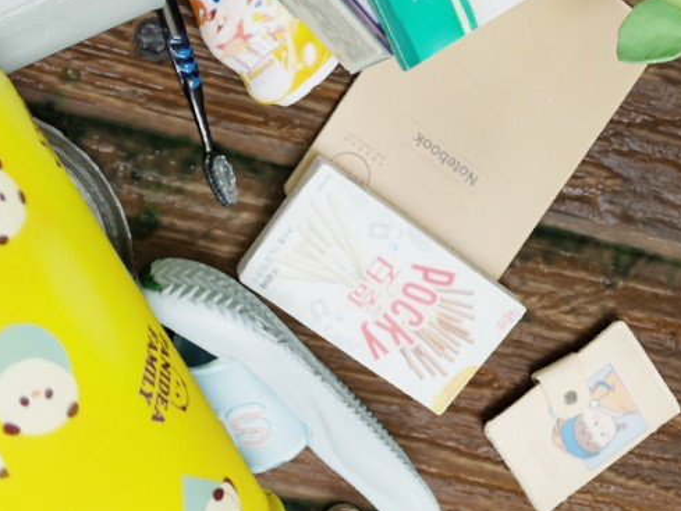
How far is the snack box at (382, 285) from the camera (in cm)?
76.0
